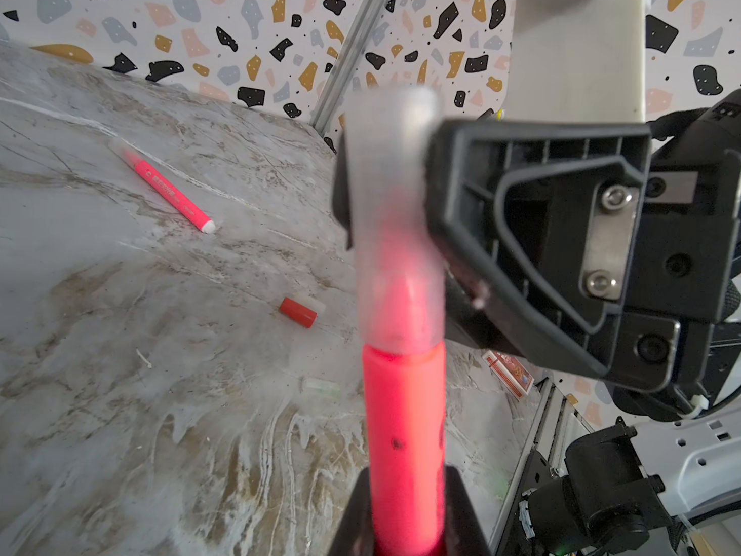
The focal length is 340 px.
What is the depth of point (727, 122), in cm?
15.3
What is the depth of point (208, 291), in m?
0.33
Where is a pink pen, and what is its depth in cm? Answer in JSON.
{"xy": [128, 154], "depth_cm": 37.3}
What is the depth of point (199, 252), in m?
0.35
